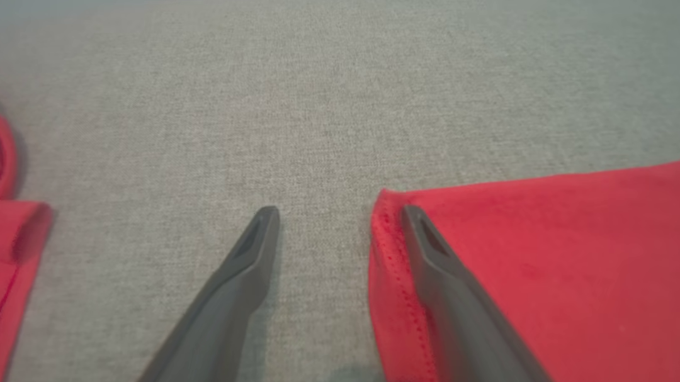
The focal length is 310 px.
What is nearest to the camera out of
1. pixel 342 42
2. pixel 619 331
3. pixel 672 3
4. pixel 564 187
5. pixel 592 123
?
pixel 619 331

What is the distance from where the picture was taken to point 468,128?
13.7cm

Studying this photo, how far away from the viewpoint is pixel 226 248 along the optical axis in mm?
108

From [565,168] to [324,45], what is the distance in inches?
5.44

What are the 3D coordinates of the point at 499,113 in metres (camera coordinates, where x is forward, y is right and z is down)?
(0.142, 0.073, -0.036)

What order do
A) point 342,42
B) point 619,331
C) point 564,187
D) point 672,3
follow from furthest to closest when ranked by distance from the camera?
point 672,3 > point 342,42 > point 564,187 > point 619,331

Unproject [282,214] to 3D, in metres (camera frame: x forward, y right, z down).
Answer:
(0.114, -0.021, 0.009)

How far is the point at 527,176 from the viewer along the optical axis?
0.122 metres

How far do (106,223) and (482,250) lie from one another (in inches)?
5.18

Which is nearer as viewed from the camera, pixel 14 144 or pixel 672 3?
pixel 14 144

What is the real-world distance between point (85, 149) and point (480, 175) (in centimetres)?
16.7

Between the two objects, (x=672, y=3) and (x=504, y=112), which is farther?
(x=672, y=3)

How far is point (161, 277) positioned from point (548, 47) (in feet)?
0.740

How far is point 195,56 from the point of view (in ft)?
0.581

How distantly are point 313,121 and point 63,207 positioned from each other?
10.3cm

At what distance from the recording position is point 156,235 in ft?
0.366

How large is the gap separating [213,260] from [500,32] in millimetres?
206

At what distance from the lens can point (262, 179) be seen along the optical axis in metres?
0.123

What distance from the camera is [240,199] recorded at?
11.8cm

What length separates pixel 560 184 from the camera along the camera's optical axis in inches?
4.51

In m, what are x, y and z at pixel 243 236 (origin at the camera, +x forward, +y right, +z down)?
(0.090, -0.027, 0.013)

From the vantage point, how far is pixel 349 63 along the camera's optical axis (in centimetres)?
16.8

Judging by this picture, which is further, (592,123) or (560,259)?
(592,123)
